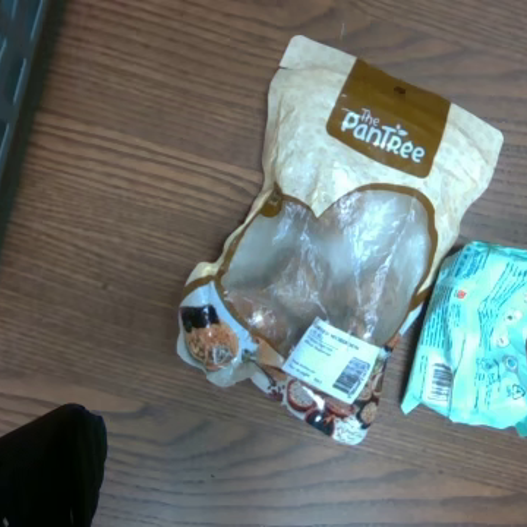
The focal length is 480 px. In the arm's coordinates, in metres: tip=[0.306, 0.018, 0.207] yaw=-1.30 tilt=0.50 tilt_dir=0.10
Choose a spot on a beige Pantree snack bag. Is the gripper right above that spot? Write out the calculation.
Beige Pantree snack bag: at (299, 308)
Going straight down, the gripper lands at: (293, 334)
Error right in the picture ≈ 0.003 m
Error up in the picture ≈ 0.016 m
Picture right, in the arm's axes = (cos(yaw), sin(yaw)) = (cos(-1.30), sin(-1.30)) = (0.267, -0.964)
Picture up, in the arm's axes = (-sin(yaw), cos(yaw)) = (0.964, 0.267)
Move = error right × picture right + error up × picture up = 0.003 × (0.267, -0.964) + 0.016 × (0.964, 0.267) = (0.016, 0.001) m
Goal = tip + move = (0.306, 0.018) + (0.016, 0.001) = (0.322, 0.019) m
Distance to move = √(0.016² + 0.001²) = 0.016 m
Lined up (within 0.02 m)? 0.016 < 0.02, so yes
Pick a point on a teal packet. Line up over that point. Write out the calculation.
Teal packet: at (496, 286)
Going straight down, the gripper lands at: (293, 334)
Error right in the picture ≈ 0.122 m
Error up in the picture ≈ 0.031 m
Picture right, in the arm's axes = (cos(yaw), sin(yaw)) = (cos(-1.30), sin(-1.30)) = (0.267, -0.964)
Picture up, in the arm's axes = (-sin(yaw), cos(yaw)) = (0.964, 0.267)
Move = error right × picture right + error up × picture up = 0.122 × (0.267, -0.964) + 0.031 × (0.964, 0.267) = (0.062, -0.109) m
Goal = tip + move = (0.306, 0.018) + (0.062, -0.109) = (0.368, -0.091) m
Distance to move = √(0.062² + (-0.109)²) = 0.125 m
Lined up to begin with (within 0.02 m)? 0.125 ≥ 0.02, so no
